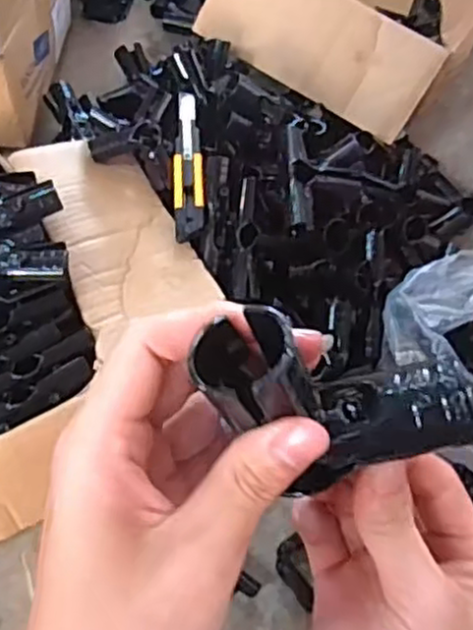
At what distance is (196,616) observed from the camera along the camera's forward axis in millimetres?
228

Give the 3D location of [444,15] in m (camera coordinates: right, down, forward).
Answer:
(0.252, -0.365, 0.853)

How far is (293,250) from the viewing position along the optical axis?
0.785m

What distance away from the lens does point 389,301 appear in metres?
0.771

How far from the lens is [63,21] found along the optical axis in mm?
946

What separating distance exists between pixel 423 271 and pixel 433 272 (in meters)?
0.012

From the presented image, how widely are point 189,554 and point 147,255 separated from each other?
1.741 feet

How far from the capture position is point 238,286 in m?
0.748

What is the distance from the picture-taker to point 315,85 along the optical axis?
0.914 meters

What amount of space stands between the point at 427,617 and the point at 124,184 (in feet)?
1.952

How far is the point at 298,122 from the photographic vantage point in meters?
0.824

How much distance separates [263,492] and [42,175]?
1.914ft

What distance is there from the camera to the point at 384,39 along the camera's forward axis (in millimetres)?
885

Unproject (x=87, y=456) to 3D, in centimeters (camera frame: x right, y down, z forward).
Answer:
(-4.8, 4.4, 23.3)

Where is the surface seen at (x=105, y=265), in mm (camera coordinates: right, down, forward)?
(-132, -51, 718)

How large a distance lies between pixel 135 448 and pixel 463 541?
14.6 cm

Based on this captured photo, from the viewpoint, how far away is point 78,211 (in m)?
0.726
